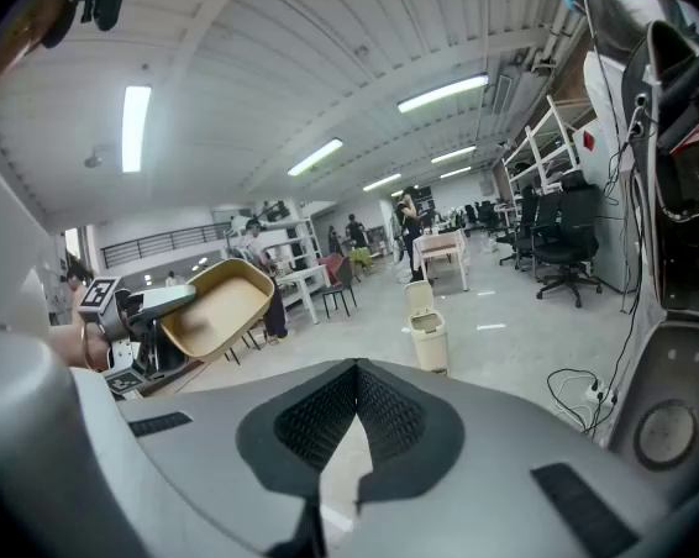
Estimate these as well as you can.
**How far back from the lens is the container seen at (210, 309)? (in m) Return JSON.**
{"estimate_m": 0.26}

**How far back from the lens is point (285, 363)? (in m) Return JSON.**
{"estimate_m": 1.85}

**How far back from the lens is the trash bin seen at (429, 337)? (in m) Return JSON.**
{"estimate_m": 0.97}

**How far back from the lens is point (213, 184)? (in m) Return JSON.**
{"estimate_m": 2.83}

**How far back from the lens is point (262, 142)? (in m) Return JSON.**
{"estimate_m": 2.28}

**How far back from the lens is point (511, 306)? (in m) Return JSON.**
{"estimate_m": 1.42}

